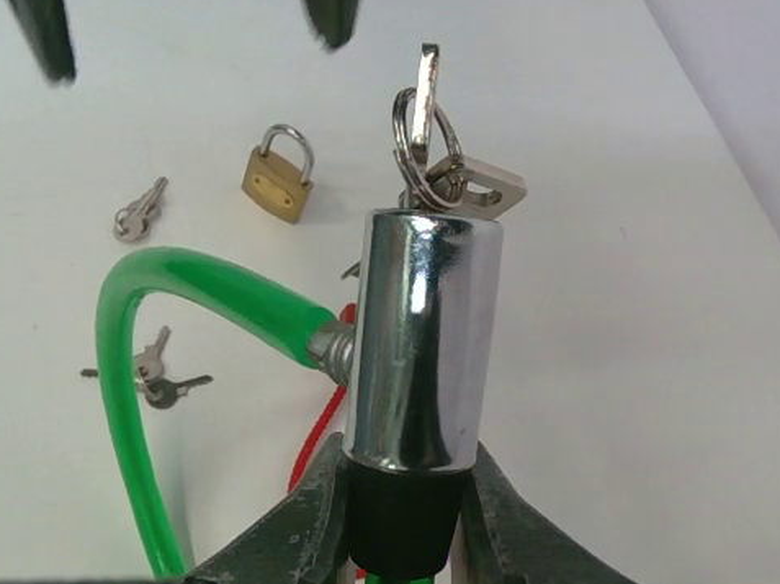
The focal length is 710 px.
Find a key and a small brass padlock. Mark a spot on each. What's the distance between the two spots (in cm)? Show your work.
Key: pixel (133, 218), depth ≈ 36.1 cm
Small brass padlock: pixel (278, 185), depth ≈ 38.4 cm
Offset in the image plane ≈ 7.4 cm
Depth offset = 38.4 - 36.1 = 2.3 cm
Total distance = √(offset in the image plane² + depth offset²) = √(7.4² + 2.3²) = 7.7 cm
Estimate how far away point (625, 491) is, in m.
0.413
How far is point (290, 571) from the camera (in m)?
0.080
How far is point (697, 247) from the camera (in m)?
0.545
